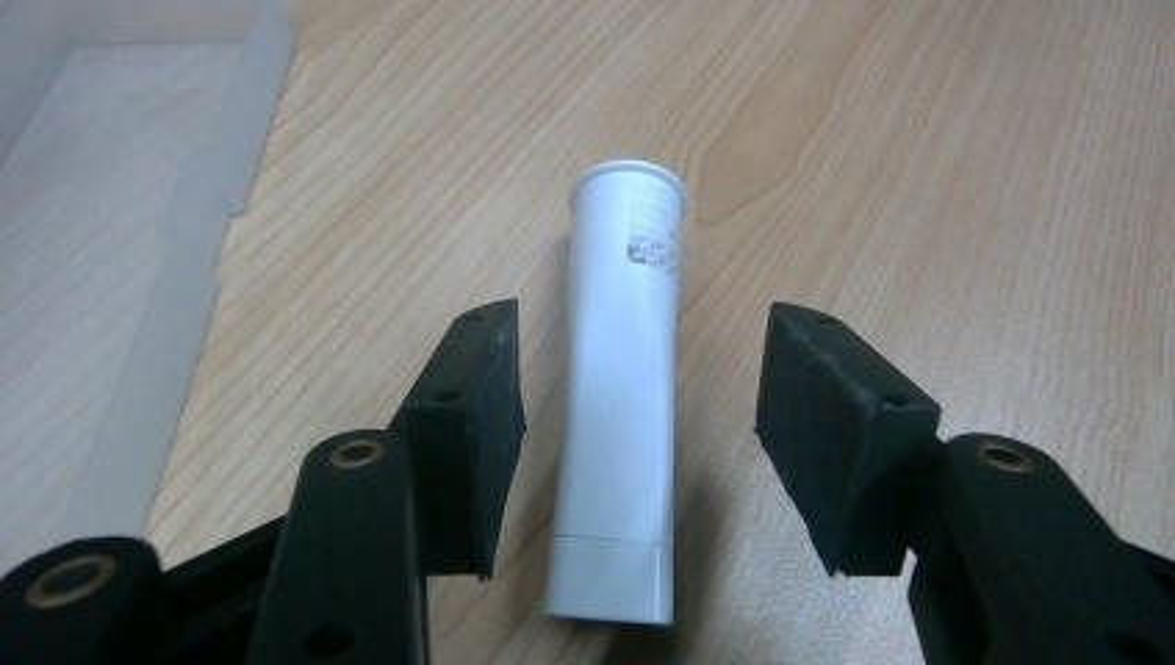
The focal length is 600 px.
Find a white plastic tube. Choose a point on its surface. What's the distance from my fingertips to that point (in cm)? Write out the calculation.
Where the fingertips would meet: pixel (639, 372), depth ≈ 11.4 cm
White plastic tube: pixel (624, 386), depth ≈ 11.1 cm
Forward = object depth − fingertip depth = 11.1 − 11.4 = -0.3 cm
Right of the fingertips ≈ -0.3 cm
Down from the fingertips ≈ 0.2 cm
Total distance = √(forward² + right² + down²) = √((-0.3)² + (-0.3)² + 0.2²) = 0.5 cm
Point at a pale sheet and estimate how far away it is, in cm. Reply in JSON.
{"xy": [112, 209], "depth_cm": 15.4}
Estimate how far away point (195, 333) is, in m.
0.135
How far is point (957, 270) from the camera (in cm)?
14.6
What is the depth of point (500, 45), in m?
0.189
